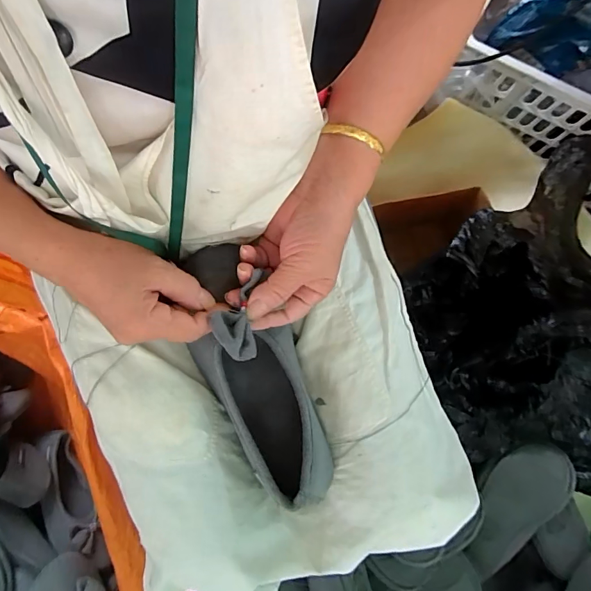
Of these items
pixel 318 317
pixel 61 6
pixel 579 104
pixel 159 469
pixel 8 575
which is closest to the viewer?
pixel 61 6

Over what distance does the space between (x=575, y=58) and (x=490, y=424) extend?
602 mm

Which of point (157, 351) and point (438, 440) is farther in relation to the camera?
point (438, 440)

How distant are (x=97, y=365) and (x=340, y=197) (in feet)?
0.84

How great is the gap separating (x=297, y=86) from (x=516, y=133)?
0.76 metres

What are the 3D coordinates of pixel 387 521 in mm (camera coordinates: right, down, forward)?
(72, 189, 350)

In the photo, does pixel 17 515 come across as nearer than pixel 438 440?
No

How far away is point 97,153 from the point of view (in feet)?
0.69

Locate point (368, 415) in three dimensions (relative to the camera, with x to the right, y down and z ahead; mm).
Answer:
(58, 103, 356)

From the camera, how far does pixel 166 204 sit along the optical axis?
0.892 feet

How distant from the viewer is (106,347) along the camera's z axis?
13.29 inches

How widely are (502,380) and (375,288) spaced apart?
39.5 cm

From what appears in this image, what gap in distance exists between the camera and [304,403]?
34.0cm

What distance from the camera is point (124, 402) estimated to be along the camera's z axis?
0.33 m

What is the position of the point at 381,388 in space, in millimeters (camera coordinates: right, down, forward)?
(70, 81, 366)

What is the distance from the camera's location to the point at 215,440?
347mm

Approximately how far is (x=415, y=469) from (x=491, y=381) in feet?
1.26

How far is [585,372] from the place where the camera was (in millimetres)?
688

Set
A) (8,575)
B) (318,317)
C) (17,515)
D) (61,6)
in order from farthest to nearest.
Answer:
(17,515) > (8,575) > (318,317) > (61,6)

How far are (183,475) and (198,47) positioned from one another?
1.015 ft

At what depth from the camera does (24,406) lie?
634mm

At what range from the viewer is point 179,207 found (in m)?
0.27

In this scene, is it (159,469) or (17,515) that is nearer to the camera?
(159,469)
